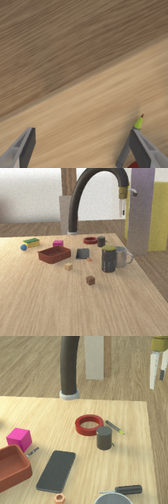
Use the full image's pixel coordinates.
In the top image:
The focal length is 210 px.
How far from the camera would you say the marker at x=126, y=146 is in cm?
Answer: roughly 33.3 centimeters
in the picture how much farther away pixel x=83, y=62 is than pixel x=33, y=156
In cm, please.
Answer: roughly 71.7 centimeters
dist pixel x=33, y=156 to the marker at x=126, y=146 in cm?
Answer: roughly 15.5 centimeters
